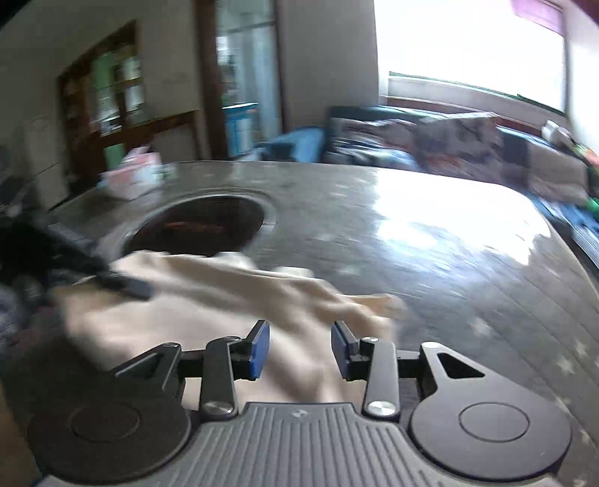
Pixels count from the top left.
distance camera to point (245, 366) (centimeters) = 9
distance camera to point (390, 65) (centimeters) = 213
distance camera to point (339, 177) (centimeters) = 53
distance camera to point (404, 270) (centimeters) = 28
